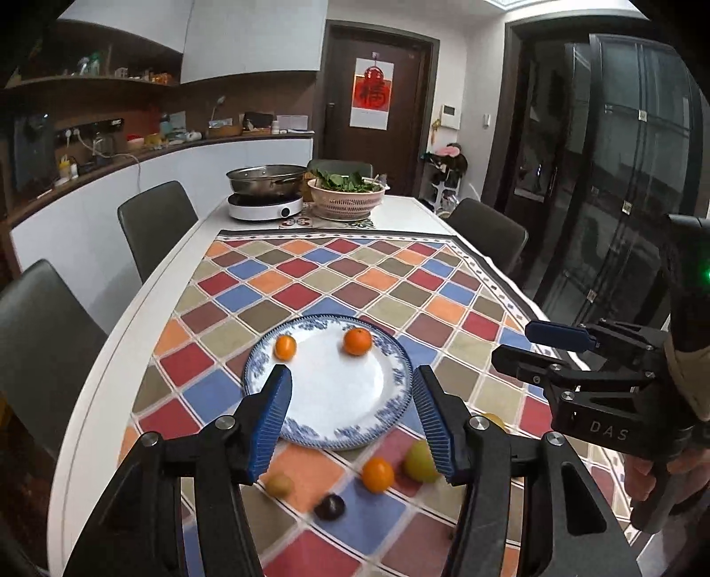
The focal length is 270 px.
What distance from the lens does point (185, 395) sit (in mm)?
288

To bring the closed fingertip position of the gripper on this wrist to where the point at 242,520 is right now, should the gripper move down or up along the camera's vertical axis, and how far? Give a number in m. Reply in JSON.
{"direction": "down", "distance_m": 0.018}

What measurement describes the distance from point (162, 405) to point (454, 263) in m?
0.679

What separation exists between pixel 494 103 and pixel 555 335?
2.117m

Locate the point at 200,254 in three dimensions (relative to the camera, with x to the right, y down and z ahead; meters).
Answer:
(-0.373, -0.117, 0.591)

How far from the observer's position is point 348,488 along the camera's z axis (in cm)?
22.7

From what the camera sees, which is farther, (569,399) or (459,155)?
(459,155)

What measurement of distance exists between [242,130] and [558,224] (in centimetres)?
222.3

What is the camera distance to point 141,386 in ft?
0.918

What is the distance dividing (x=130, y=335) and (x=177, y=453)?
1.407ft

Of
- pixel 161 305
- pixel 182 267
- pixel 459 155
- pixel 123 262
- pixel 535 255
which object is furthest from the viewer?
pixel 459 155

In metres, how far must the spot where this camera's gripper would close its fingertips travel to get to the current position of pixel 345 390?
0.211

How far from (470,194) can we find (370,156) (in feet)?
3.081

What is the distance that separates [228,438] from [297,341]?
1.043ft

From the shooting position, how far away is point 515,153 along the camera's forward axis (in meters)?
1.500

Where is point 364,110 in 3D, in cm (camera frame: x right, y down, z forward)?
(11.1, -164.8, 193.3)

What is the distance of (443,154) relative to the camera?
6.286 ft

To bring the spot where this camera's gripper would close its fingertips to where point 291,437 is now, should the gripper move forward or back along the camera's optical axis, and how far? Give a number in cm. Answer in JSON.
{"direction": "forward", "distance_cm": 12.6}

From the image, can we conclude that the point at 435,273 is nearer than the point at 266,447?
No

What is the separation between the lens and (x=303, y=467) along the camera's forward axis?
0.242 metres

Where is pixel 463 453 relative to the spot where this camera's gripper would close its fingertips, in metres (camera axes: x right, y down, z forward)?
(0.034, 0.011, -0.062)

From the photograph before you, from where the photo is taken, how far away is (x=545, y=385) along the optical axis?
0.104 meters

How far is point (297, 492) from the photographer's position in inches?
8.59

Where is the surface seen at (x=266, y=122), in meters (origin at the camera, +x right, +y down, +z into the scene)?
(-0.651, -1.352, 1.667)

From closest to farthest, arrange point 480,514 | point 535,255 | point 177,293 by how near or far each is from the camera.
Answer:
1. point 480,514
2. point 177,293
3. point 535,255

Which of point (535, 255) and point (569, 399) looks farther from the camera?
point (535, 255)

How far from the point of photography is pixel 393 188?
2393 millimetres
